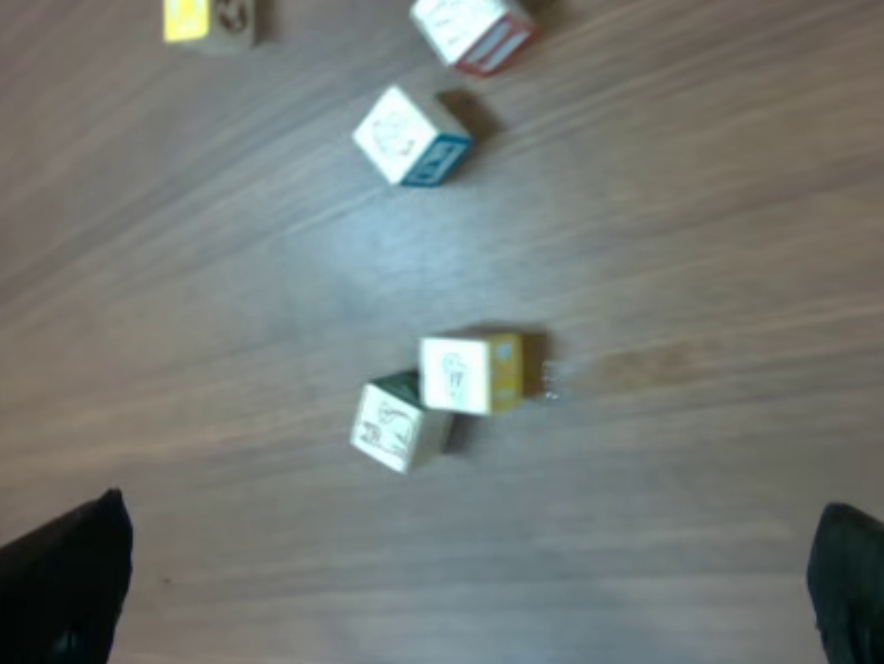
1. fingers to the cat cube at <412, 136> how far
210 millimetres
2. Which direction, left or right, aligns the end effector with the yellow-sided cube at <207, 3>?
Left
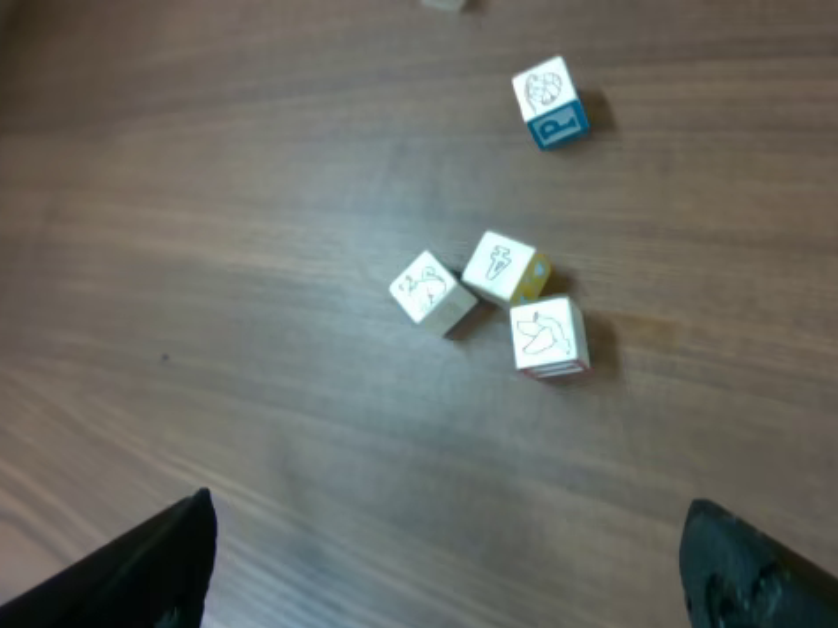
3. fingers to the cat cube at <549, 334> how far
179 millimetres
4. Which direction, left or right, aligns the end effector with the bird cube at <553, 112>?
Right
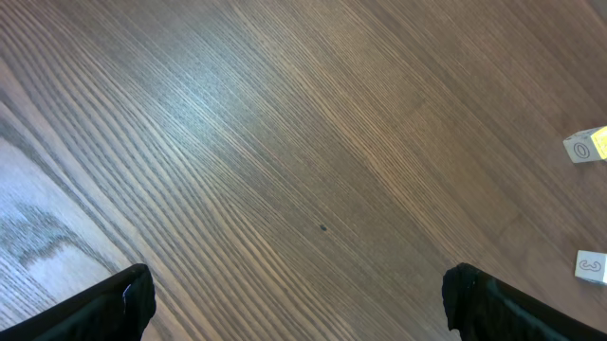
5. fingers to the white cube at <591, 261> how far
400 millimetres
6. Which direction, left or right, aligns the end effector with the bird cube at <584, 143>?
Right
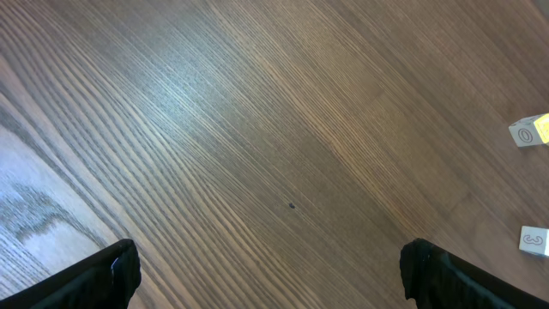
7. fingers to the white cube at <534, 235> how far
399 millimetres
